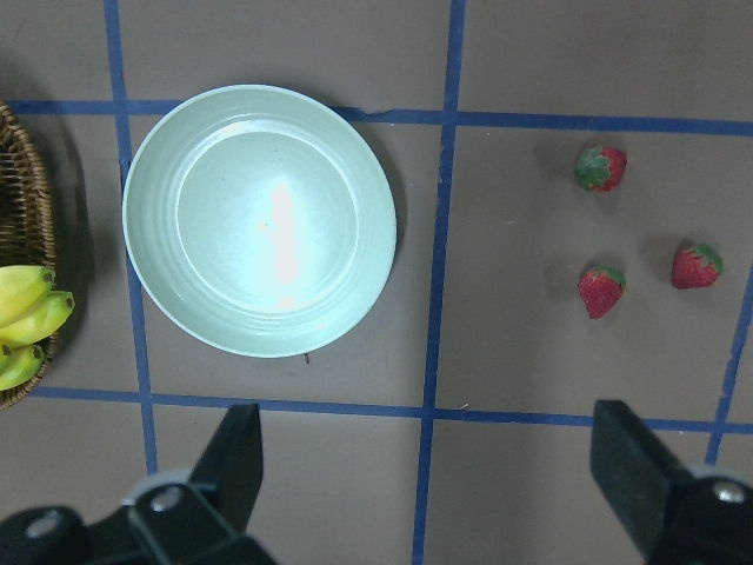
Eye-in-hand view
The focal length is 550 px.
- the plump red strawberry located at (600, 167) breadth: 3.0 cm
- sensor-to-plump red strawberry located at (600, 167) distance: 37.0 cm
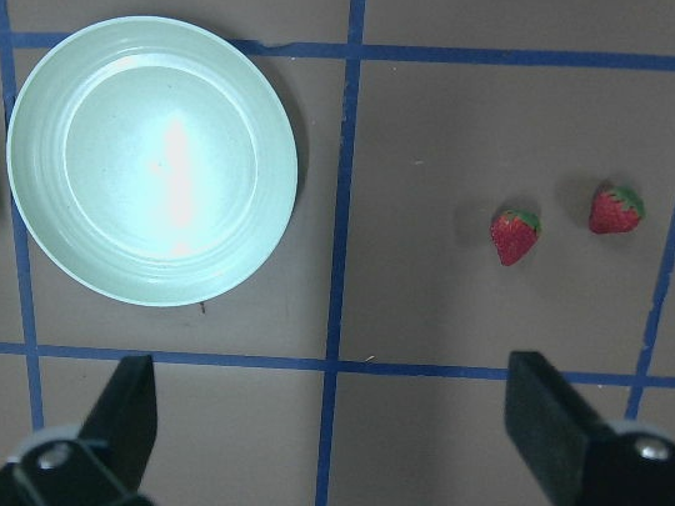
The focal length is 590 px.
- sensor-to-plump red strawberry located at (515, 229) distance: 39.5 cm
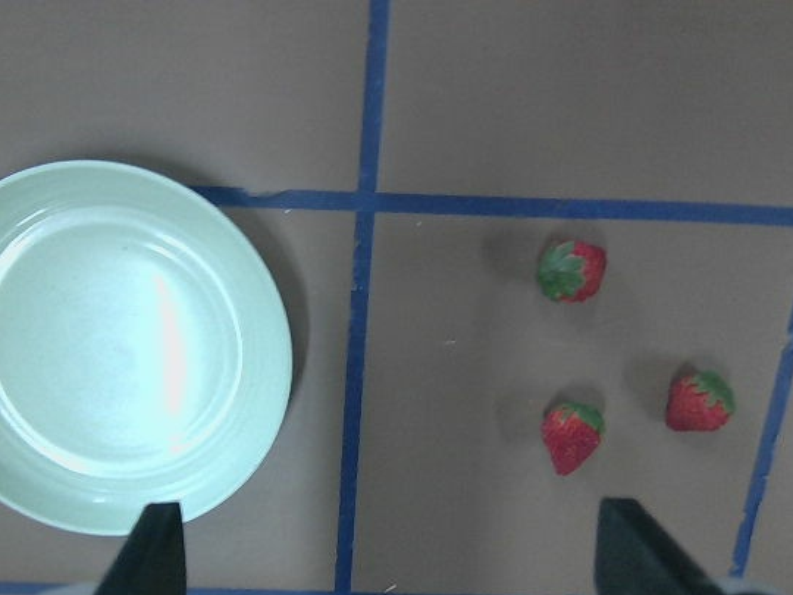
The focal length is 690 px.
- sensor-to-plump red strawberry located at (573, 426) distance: 36.5 cm
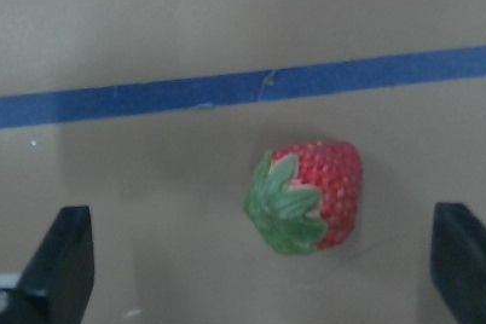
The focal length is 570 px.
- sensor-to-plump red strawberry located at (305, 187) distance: 15.3 cm
